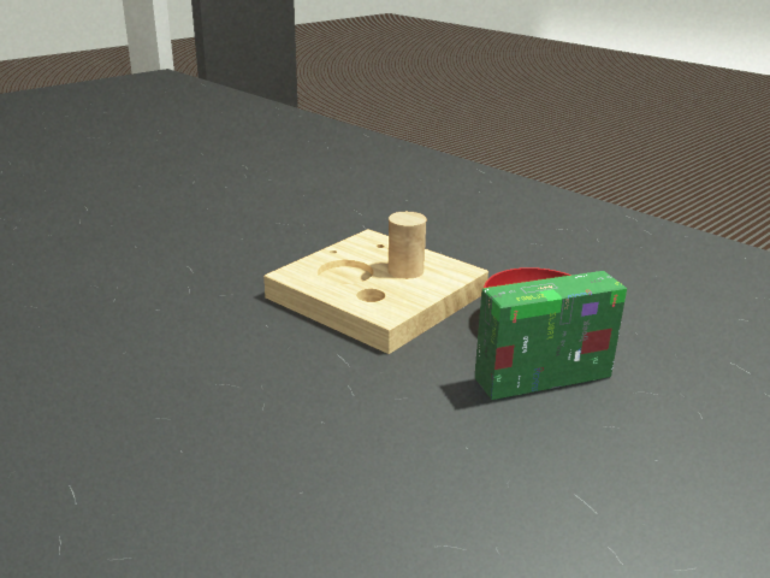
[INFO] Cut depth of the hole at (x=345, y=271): 0.2 inches
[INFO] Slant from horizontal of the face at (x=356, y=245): 0°
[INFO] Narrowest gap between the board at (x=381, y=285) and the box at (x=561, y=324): 2.1 inches
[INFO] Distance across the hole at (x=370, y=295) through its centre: 0.7 inches
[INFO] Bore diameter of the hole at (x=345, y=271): 1.5 inches
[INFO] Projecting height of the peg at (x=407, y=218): 1.5 inches
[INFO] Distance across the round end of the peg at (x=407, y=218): 1.0 inches
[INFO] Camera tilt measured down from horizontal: 27°
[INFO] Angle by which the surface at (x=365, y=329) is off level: 90°
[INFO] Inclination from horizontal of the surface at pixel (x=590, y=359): 90°
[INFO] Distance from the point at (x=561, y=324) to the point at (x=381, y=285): 5.2 inches
